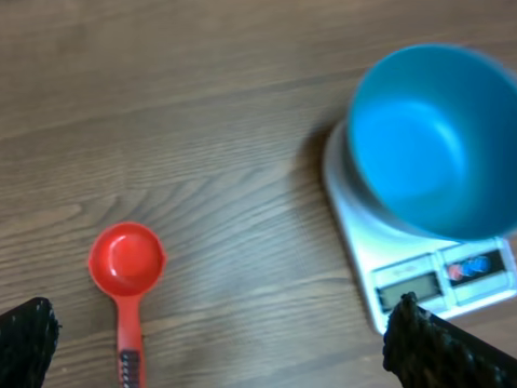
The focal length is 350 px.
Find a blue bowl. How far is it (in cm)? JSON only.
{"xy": [450, 138], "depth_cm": 33.9}
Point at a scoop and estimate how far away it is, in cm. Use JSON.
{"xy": [126, 262], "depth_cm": 30.9}
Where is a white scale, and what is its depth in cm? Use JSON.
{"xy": [460, 275], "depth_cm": 33.2}
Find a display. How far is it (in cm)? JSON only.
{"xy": [422, 284], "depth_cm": 32.6}
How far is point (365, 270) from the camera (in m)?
0.322
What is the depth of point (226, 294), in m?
0.327
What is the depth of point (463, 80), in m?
0.309
